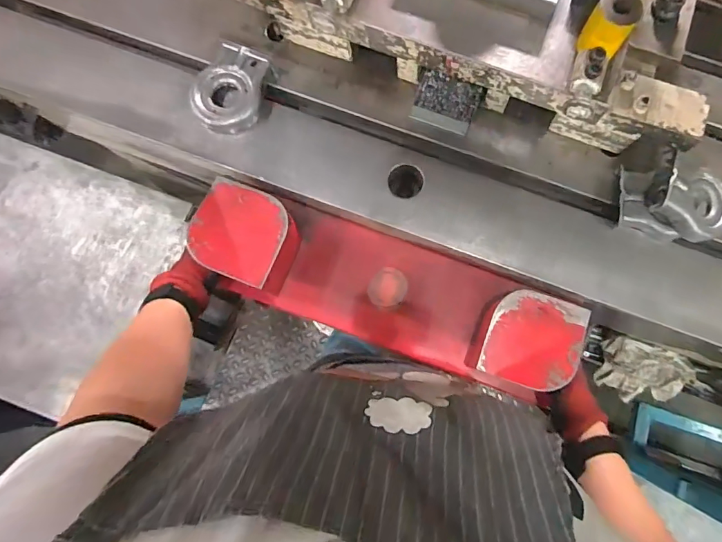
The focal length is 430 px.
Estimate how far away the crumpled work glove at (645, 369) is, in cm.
79.1
